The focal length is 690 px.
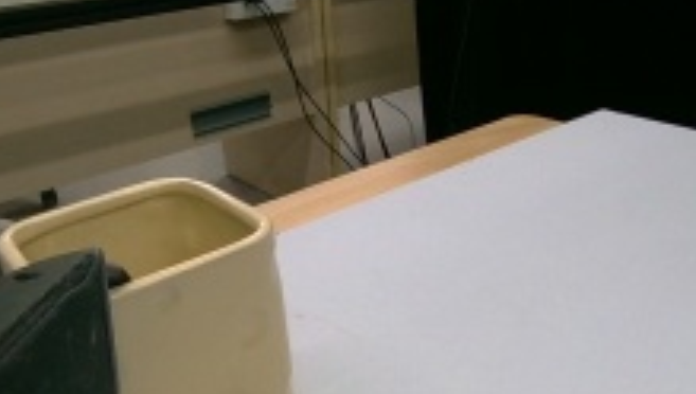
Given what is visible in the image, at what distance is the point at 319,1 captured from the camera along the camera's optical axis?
1.744 m

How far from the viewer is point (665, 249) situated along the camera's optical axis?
436mm

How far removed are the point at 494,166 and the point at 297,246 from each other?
0.669 ft

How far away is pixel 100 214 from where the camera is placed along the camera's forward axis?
0.276 meters

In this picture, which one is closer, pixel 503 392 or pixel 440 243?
pixel 503 392

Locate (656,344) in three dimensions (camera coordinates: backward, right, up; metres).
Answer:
(-0.345, 0.157, -0.075)

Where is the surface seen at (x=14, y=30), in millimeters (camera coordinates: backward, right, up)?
(-1035, -493, 245)

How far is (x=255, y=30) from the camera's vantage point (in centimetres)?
164.5

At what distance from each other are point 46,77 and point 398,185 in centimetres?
103.4

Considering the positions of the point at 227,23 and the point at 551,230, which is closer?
the point at 551,230

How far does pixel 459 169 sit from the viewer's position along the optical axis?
22.94 inches

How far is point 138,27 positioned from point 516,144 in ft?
3.519

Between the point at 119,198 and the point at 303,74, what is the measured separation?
5.021 ft

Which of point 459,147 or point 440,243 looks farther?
point 459,147

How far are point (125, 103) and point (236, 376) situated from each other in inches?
53.67

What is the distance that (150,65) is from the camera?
151.7cm

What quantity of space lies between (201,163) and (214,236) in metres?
2.202

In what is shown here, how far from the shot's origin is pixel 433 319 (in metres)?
0.381

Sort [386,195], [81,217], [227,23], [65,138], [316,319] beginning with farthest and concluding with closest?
[227,23]
[65,138]
[386,195]
[316,319]
[81,217]

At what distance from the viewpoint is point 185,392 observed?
235mm

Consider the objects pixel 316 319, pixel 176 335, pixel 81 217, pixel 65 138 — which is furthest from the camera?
pixel 65 138

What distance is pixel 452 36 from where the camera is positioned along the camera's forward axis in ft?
5.326

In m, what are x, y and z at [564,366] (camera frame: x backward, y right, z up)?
(-0.334, 0.106, -0.084)
